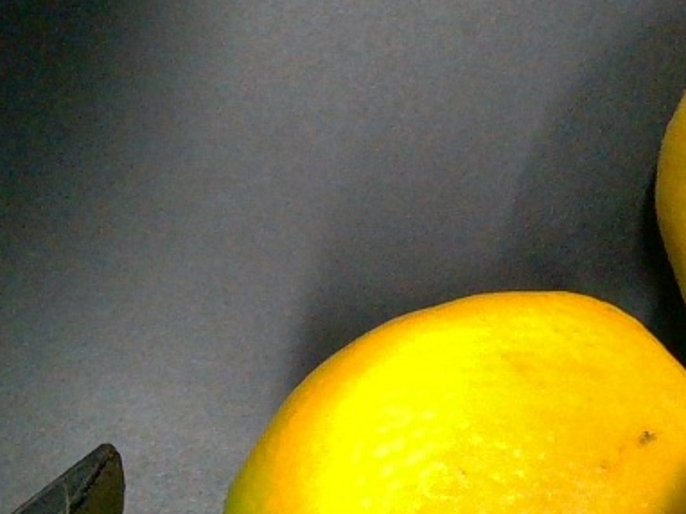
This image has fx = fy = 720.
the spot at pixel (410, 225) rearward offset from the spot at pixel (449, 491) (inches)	2.3
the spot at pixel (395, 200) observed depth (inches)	5.9
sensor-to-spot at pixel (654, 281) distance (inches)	5.6
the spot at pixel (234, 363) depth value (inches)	6.1
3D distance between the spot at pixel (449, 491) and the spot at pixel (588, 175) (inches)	3.1
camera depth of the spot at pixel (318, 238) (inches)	6.0
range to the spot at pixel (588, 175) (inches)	5.7
